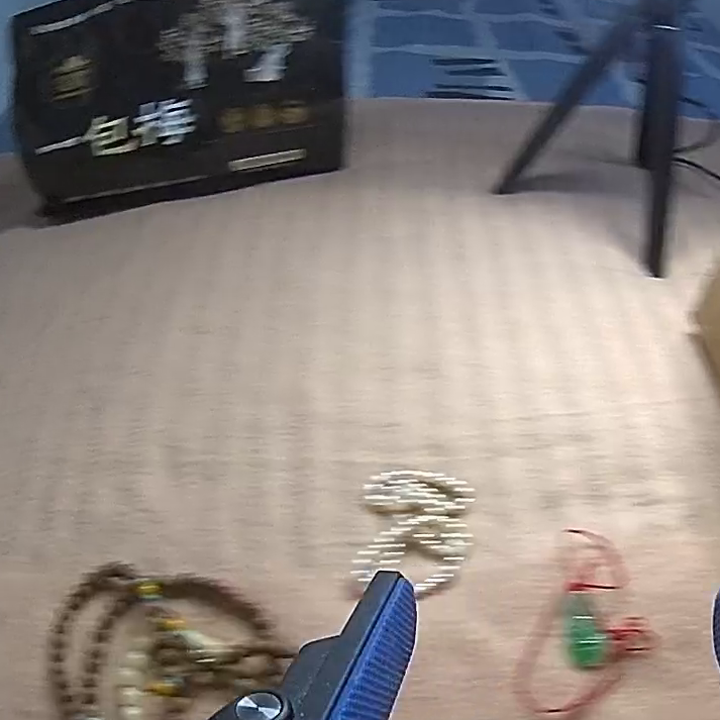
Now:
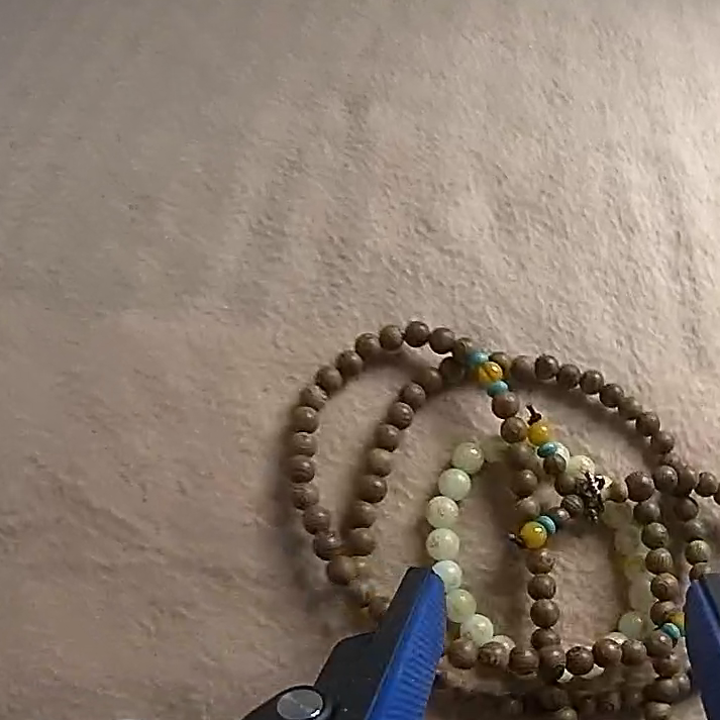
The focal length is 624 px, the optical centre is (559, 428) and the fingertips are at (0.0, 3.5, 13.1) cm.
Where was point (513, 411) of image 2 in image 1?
[157, 612]
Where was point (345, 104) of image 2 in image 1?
[90, 409]
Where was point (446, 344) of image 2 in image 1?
[131, 574]
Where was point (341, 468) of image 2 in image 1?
[81, 653]
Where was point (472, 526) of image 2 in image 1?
[147, 684]
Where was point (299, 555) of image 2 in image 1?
[63, 704]
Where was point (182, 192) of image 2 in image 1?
[2, 486]
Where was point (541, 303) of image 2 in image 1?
[193, 535]
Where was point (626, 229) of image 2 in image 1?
[258, 466]
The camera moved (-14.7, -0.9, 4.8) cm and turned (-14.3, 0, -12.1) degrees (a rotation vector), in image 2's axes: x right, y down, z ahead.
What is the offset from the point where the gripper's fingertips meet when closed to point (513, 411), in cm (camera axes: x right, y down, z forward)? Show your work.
Same point in image 1: (157, 612)
Lens distortion: too large to triangulate
Estimated depth ≈ 15.1 cm
Right of the camera = (x - centre x) · depth / focal length = (513 - 559) · 15.1 / 624 = -1.1 cm
Down from the camera = (y - centre y) · depth / focal length = (411 - 428) · 15.1 / 624 = -0.4 cm
From the fingertips = (right, down, depth) - fingertips = (-1.1, -0.4, 15.1) - (0.0, 3.5, 13.1) = (-1.1, -3.9, 2.0) cm
Between the fingers? no
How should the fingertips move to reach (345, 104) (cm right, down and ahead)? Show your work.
Same point in image 1: (90, 409)
Lens distortion: too large to triangulate
Estimated depth ≈ 17.7 cm
Right of the camera ≈ -7.1 cm
Down from the camera ≈ -10.7 cm
From the fingertips = (right, down, depth) - fingertips = (-7.1, -10.7, 17.7) - (0.0, 3.5, 13.1) = (-7.1, -14.2, 4.6) cm
Between the fingers? no
